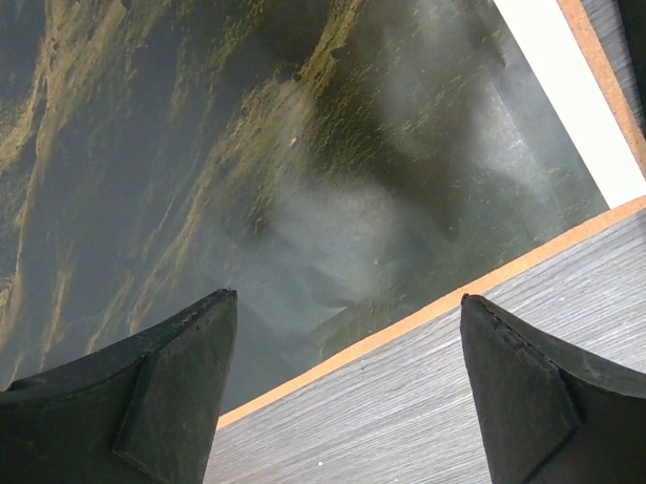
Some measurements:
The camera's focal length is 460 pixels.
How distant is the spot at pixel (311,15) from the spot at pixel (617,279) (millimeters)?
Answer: 146 mm
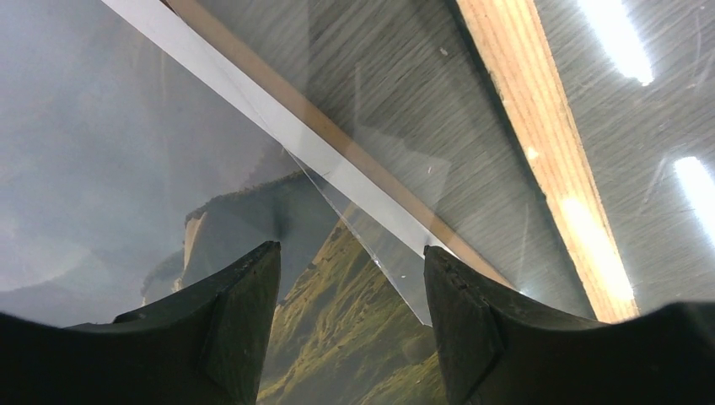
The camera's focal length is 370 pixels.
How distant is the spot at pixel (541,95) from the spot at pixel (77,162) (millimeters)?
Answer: 166 mm
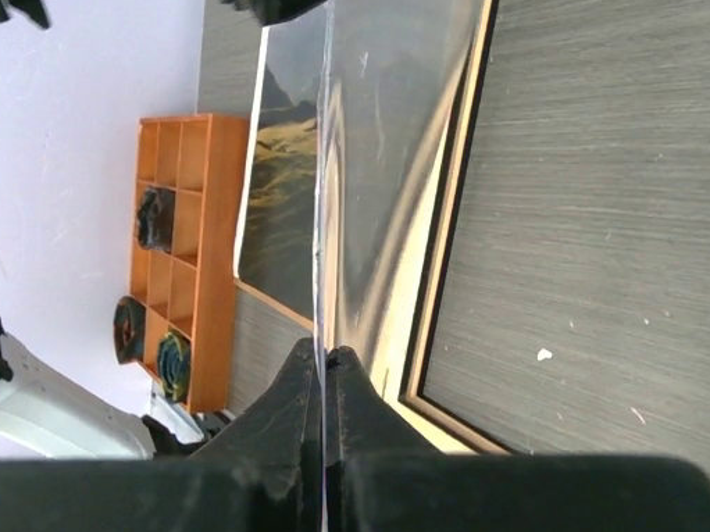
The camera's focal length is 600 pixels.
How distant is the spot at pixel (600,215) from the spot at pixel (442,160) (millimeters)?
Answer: 125 mm
